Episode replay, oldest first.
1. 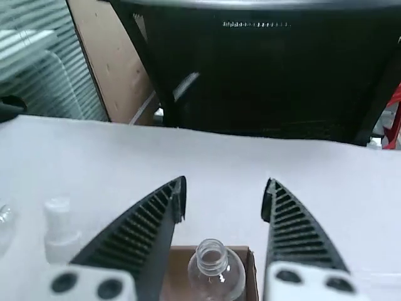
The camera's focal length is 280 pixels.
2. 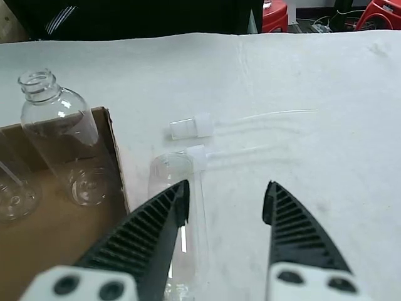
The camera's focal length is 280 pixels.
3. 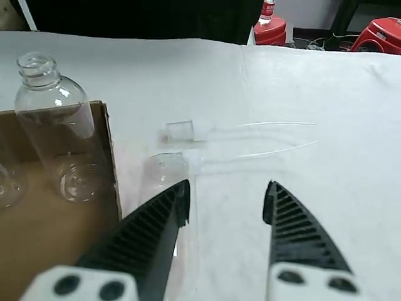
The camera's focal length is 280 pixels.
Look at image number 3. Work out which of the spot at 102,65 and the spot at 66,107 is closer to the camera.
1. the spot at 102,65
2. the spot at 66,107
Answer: 2. the spot at 66,107
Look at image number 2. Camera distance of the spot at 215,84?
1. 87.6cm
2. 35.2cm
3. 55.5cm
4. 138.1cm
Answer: 2. 35.2cm
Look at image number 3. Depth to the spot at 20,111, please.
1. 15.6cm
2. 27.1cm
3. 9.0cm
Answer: 1. 15.6cm
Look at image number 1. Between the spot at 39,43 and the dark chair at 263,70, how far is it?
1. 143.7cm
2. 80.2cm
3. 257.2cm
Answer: 2. 80.2cm
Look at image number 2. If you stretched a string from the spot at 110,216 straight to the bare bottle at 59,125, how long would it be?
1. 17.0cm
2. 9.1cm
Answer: 2. 9.1cm
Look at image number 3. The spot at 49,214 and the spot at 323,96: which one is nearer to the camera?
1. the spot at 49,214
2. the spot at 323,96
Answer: 1. the spot at 49,214
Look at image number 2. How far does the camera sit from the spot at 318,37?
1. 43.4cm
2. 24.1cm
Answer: 1. 43.4cm
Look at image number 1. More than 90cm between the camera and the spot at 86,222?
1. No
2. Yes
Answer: 1. No
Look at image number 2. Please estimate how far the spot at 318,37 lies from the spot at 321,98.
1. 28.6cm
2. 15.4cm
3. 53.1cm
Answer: 2. 15.4cm
